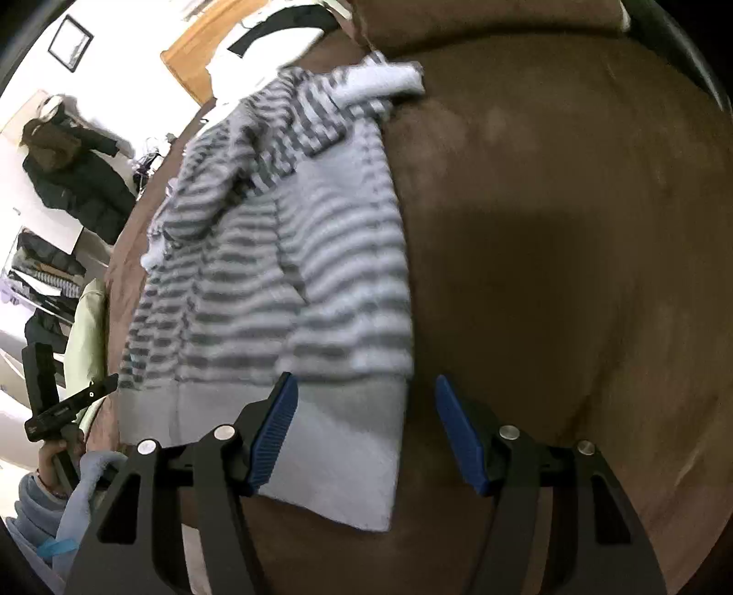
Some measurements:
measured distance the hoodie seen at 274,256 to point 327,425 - 12.7 centimetres
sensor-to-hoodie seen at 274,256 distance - 19.8 centimetres
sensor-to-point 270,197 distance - 24.2 centimetres
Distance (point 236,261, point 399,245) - 14.8 centimetres
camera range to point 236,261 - 22.1 centimetres
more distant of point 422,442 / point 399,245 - Point 399,245
